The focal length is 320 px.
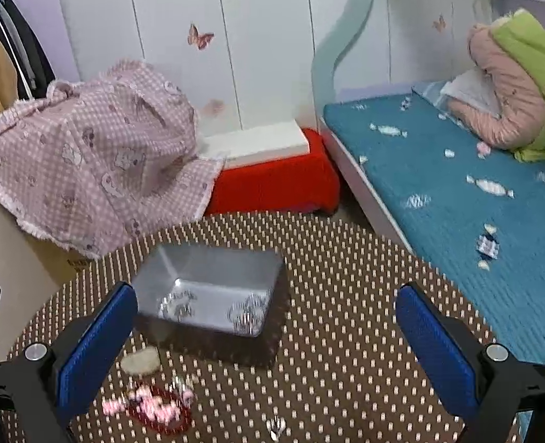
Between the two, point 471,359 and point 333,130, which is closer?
point 471,359

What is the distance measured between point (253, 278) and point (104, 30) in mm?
1440

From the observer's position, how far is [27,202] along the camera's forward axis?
0.81 meters

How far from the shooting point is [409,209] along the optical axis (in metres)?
0.85

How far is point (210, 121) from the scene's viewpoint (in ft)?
4.97

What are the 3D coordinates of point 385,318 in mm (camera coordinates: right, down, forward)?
(113, 99, 302)

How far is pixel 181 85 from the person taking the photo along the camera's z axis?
4.545 ft

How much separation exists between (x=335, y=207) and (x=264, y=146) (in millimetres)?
442

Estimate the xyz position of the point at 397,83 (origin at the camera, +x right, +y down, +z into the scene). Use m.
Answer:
(0.659, -0.706, 1.486)

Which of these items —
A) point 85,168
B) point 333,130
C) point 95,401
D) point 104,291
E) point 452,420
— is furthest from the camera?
point 333,130

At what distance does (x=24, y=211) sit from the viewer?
0.82 m

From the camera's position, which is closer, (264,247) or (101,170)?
(264,247)

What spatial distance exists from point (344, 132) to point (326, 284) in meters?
1.05

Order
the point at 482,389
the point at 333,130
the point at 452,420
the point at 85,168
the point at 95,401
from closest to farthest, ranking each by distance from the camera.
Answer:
1. the point at 482,389
2. the point at 452,420
3. the point at 95,401
4. the point at 85,168
5. the point at 333,130

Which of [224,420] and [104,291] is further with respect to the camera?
[104,291]

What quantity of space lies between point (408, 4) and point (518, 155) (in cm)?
91.3

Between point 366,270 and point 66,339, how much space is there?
32.7cm

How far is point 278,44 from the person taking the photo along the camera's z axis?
52.23 inches

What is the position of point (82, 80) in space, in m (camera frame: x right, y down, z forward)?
(-0.923, -0.665, 1.264)

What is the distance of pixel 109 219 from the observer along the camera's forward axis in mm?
841

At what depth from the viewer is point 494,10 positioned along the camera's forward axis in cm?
121.5

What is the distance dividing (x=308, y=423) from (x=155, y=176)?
3.510 feet

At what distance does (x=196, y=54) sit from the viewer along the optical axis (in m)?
1.31
